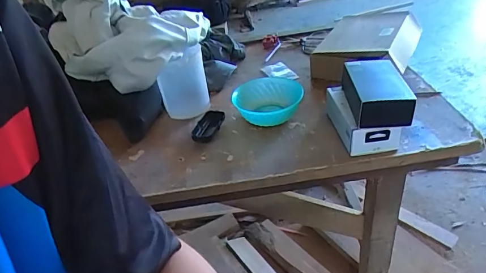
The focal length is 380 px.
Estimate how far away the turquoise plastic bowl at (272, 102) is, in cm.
93.8
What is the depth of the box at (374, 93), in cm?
78.9
